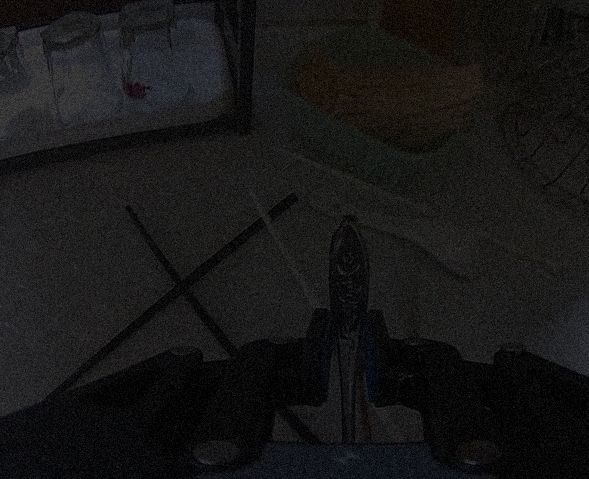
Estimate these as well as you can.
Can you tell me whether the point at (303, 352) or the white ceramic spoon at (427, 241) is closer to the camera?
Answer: the point at (303, 352)
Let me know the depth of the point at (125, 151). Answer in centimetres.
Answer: 34.4 cm
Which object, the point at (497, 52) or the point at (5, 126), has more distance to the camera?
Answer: the point at (497, 52)
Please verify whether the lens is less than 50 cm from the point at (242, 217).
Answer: yes
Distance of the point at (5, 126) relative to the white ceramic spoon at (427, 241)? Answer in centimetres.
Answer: 37.1 cm
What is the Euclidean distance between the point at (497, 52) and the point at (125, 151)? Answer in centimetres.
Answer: 39.2 cm
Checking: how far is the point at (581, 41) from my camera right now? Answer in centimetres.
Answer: 30.0 cm
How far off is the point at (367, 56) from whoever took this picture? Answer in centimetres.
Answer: 37.1 cm
